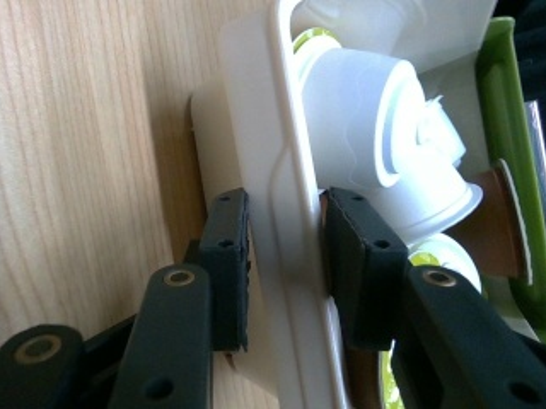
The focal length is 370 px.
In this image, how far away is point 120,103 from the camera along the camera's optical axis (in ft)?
0.368

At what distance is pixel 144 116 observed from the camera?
0.402 feet

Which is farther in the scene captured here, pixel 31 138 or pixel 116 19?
pixel 116 19

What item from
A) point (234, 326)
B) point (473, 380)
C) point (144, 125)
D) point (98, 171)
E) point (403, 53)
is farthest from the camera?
point (403, 53)

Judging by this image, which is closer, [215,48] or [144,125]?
[144,125]

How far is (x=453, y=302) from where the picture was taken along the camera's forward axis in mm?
63

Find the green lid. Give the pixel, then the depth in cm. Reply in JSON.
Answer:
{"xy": [507, 128], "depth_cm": 18.0}

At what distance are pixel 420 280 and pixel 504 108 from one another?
0.493 ft

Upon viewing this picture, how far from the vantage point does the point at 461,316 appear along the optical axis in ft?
0.196

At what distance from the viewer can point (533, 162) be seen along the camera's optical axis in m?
0.174

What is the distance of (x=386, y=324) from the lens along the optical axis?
0.076 metres

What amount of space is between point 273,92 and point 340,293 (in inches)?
1.99

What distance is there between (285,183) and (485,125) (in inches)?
5.73

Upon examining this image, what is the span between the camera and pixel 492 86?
184 mm

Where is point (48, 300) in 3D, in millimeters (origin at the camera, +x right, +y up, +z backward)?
(-51, -22, -81)

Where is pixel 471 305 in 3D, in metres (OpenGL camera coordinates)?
(0.032, -0.017, -0.062)

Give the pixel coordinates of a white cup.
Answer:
(376, 109)

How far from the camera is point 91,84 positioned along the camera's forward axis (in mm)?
102

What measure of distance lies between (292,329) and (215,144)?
6.8cm
